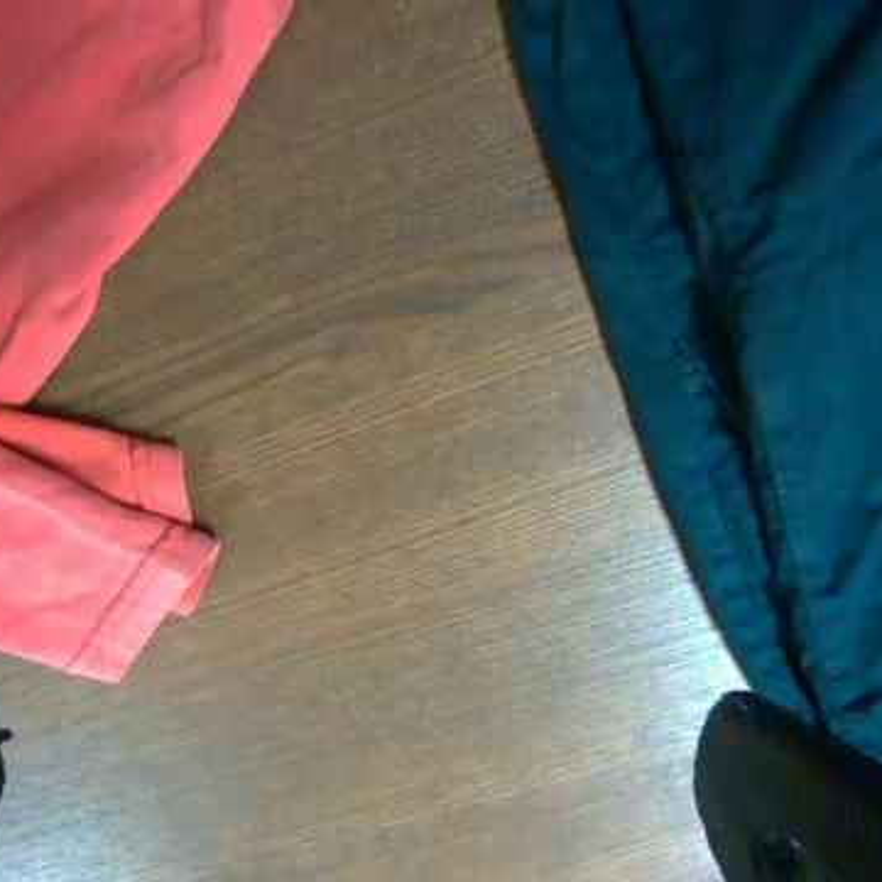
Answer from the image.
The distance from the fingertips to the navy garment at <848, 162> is 10 inches.
